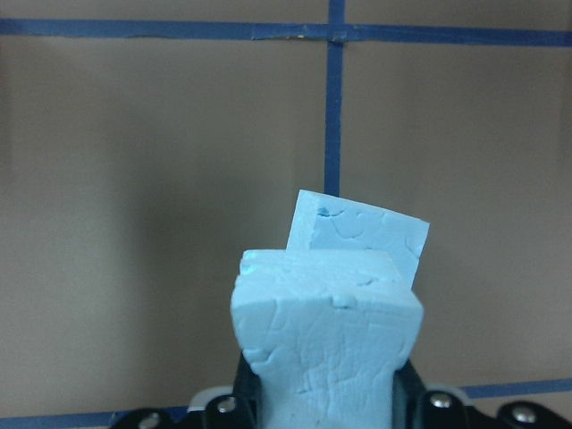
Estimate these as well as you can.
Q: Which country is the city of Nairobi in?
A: Kenya
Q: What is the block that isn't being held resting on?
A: It is resting on the flat greyish-beige surface marked with blue lines.
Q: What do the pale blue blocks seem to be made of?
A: They seem to be made of foam.
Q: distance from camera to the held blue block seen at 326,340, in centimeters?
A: about 13.2 centimeters
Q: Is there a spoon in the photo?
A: No, there isn't.
